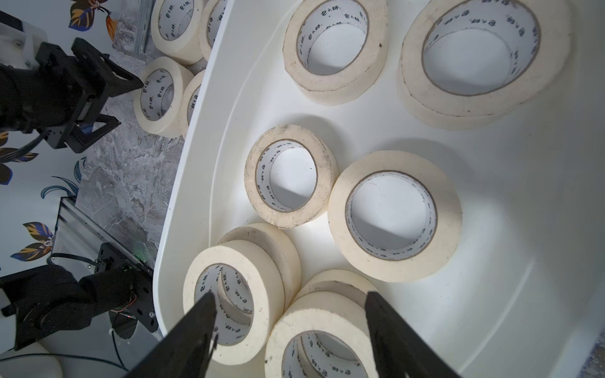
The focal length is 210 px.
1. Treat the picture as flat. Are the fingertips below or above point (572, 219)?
below
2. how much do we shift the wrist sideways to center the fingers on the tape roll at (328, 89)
right by 0.037 metres
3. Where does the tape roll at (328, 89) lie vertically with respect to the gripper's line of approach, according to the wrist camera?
up by 0.071 metres
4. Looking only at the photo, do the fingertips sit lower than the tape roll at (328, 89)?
yes
